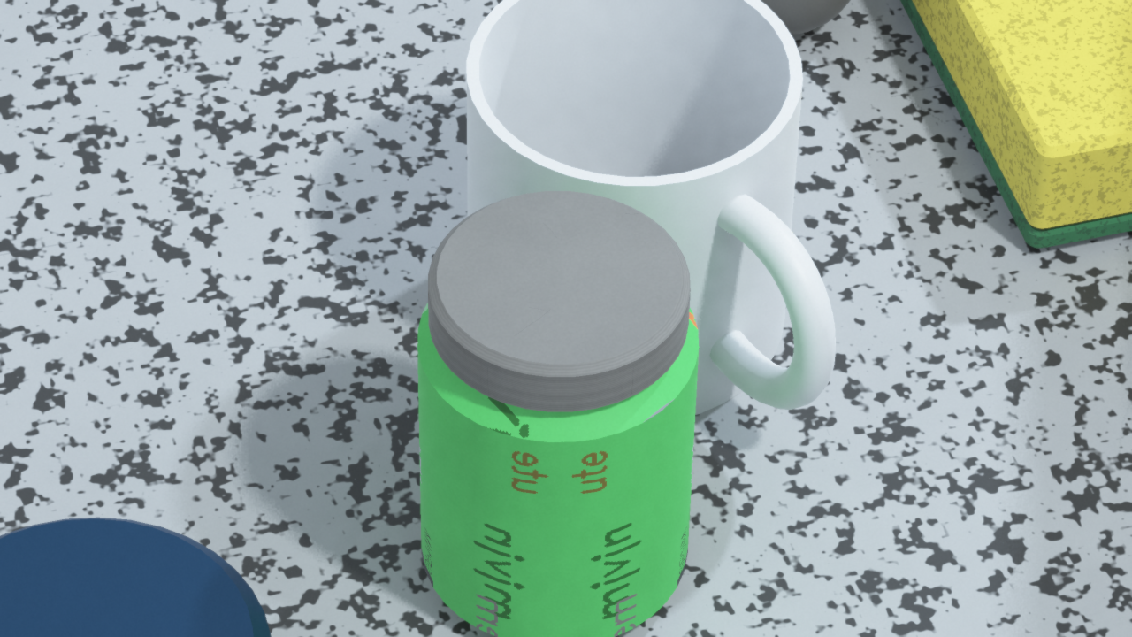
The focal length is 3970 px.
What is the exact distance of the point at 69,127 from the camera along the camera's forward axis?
3.435 ft

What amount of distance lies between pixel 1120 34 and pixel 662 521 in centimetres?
20.7

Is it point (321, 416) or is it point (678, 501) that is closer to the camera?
point (678, 501)

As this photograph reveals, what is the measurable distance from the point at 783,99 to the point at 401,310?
0.378ft

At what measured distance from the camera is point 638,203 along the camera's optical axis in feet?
3.021

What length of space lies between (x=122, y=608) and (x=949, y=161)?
0.902 feet

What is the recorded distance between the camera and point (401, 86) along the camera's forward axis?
1.060m

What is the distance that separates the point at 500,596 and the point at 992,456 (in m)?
0.137

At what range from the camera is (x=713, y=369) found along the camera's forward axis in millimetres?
969

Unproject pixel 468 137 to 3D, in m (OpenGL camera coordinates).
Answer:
(-0.023, 0.043, -0.952)

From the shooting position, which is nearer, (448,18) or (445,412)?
(445,412)

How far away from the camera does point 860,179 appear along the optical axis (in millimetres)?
1037

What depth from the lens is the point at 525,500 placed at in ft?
2.894

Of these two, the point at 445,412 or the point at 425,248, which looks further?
the point at 425,248

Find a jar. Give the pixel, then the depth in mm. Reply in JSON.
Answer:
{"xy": [556, 417], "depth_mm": 867}

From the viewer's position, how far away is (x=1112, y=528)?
953 mm

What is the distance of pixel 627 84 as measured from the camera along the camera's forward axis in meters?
0.998

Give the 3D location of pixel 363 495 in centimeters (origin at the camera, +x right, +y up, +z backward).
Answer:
(-4.9, -4.3, -95.7)
